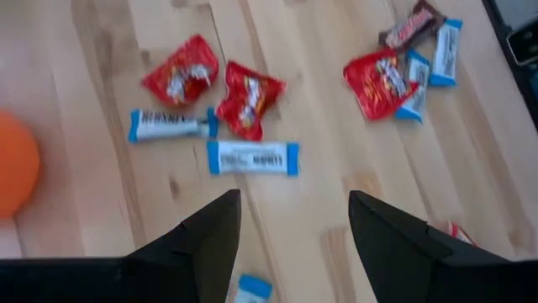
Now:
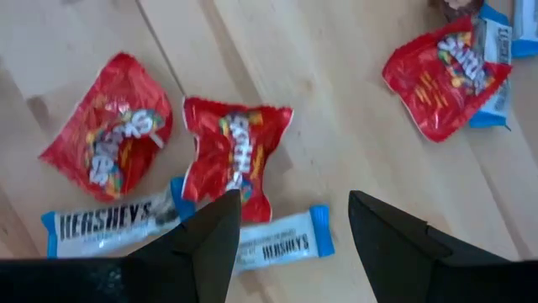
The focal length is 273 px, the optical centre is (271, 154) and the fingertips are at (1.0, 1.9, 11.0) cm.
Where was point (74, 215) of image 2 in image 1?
[150, 114]
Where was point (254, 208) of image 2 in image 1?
[254, 130]
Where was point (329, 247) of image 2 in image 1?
[294, 169]
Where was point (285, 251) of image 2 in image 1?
[267, 163]
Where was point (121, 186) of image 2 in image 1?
[183, 99]
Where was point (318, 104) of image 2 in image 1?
[303, 87]
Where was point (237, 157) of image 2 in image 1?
[249, 98]
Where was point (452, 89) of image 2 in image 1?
[384, 90]
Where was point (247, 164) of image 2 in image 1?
[254, 103]
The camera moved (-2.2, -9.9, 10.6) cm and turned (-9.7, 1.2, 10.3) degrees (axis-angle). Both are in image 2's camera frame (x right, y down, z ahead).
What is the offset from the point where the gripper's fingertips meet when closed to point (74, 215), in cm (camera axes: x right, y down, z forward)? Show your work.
In image 1: (150, 114)
Lens distortion: small
Corrected for the turn = (150, 114) rotated by (9.7, -1.2, -10.3) degrees = (129, 89)
Shift in y = 89 - 215 = -126 px
Pixels from centre = 89 - 154 = -65 px
Depth = (focal length * move down - pixels from centre * move ahead) / shift = (273 * (-9.9) - (-65) * 10.6) / (-126) = (-2702.7 - (-689)) / (-126) = -2013.7 / (-126) = 16.0 cm
Right of the camera ~ -11.7 cm
Down from the camera ~ 3.7 cm
Offset = (right, down, depth) - fingertips = (-11.7, 3.7, 16.0) - (1.0, 1.9, 11.0) = (-12.7, 1.8, 5.0) cm
If I closed now, would that point be between the fingertips? no
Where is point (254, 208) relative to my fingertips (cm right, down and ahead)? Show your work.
In image 1: (254, 130)
Lens distortion: small
Corrected for the turn = (254, 130) rotated by (9.7, -1.2, -10.3) degrees = (239, 87)
Shift in y = 87 - 208 = -121 px
Pixels from centre = 87 - 154 = -67 px
Depth = (focal length * move down - pixels from centre * move ahead) / shift = (273 * (-9.9) - (-67) * 10.6) / (-121) = (-2702.7 - (-710.2)) / (-121) = -1992.5 / (-121) = 16.5 cm
Right of the camera = (x - centre x) * depth / focal length = (254 - 271) * 16.5 / 273 = -1.0 cm
Down from the camera = (y - centre y) * depth / focal length = (208 - 154) * 16.5 / 273 = 3.3 cm
Offset = (right, down, depth) - fingertips = (-1.0, 3.3, 16.5) - (1.0, 1.9, 11.0) = (-2.0, 1.4, 5.5) cm
If I closed now, would that point be between the fingertips? no
